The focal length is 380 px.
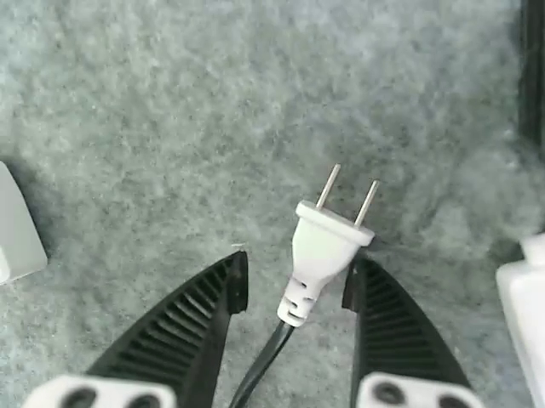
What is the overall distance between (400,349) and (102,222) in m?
0.121

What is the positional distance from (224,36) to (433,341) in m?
0.108

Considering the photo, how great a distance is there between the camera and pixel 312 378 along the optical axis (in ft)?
0.435

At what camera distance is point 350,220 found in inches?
4.75

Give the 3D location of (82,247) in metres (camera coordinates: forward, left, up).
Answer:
(0.158, 0.082, -0.018)

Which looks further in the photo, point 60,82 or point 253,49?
point 60,82

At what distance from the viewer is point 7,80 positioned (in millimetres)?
159

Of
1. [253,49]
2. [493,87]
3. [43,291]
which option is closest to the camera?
[493,87]

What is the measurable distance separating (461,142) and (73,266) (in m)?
0.153

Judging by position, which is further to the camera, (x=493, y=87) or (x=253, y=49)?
(x=253, y=49)

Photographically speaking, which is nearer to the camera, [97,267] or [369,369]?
[369,369]

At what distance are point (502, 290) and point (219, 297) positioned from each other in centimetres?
7.7

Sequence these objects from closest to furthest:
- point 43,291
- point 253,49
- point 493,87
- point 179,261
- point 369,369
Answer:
point 369,369 → point 493,87 → point 253,49 → point 179,261 → point 43,291

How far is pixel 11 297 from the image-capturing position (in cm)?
17.6

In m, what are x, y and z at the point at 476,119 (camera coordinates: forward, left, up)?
(0.105, -0.053, 0.023)

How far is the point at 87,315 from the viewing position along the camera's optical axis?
16.2 cm

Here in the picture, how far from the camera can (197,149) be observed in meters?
0.134

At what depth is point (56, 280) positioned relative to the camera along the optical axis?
16.5 centimetres

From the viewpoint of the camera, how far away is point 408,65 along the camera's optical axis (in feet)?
0.358

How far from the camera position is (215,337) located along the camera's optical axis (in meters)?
0.099

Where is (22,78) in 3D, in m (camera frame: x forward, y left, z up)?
(0.156, 0.105, 0.051)

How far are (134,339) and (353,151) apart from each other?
0.258 feet
